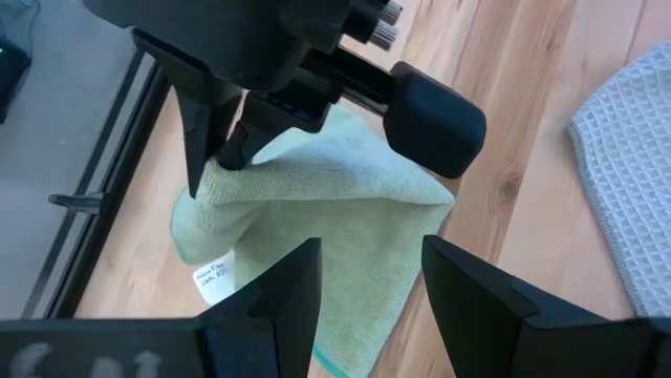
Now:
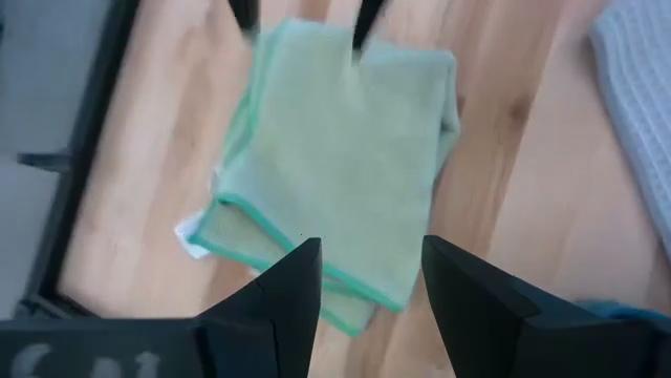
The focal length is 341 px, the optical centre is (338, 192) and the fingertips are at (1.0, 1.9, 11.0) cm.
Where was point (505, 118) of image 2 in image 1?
[497, 193]
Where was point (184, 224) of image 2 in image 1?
[201, 270]
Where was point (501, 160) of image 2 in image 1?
[494, 229]
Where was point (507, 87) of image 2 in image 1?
[499, 167]
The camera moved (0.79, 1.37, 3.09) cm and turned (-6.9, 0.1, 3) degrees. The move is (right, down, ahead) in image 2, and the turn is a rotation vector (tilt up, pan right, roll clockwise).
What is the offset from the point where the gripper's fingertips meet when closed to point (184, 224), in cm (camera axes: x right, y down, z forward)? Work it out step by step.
Match in image 1: (201, 270)
Lens distortion: small
With the camera's turn undone = (201, 270) rotated by (6.9, -0.1, -3) degrees = (206, 235)
Parallax in x = 206 − 184 = 22 px
Pixels from centre = 206 − 338 = -132 px
Depth = (focal length × move right − pixels from centre × move ahead) ÷ parallax = (341 × 0.79 − (-132) × 3.09) ÷ 22 = (269.39 − (-407.88)) ÷ 22 = 677.27 ÷ 22 = 30.8 cm
Right of the camera ≈ -14.1 cm
Down from the camera ≈ 2.9 cm
Offset = (right, down, depth) − fingertips = (-14.1, 2.9, 30.8) − (1.0, 1.9, 11.0) = (-15.1, 1.0, 19.8) cm
Between the fingers? no
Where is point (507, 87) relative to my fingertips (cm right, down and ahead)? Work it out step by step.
Match in image 1: (499, 167)
Lens distortion: small
With the camera's turn undone = (499, 167) rotated by (6.9, -0.1, -3) degrees = (498, 117)
Parallax in y = 117 − 87 = 30 px
Pixels from centre = 117 − 192 = -75 px
Depth = (focal length × move down − pixels from centre × move ahead) ÷ parallax = (341 × 1.37 − (-75) × 3.09) ÷ 30 = (467.17 − (-231.75)) ÷ 30 = 698.92 ÷ 30 = 23.3 cm
Right of the camera ≈ 11.7 cm
Down from the camera ≈ -7.2 cm
Offset = (right, down, depth) − fingertips = (11.7, -7.2, 23.3) − (1.0, 1.9, 11.0) = (10.7, -9.1, 12.3) cm
Between the fingers? no
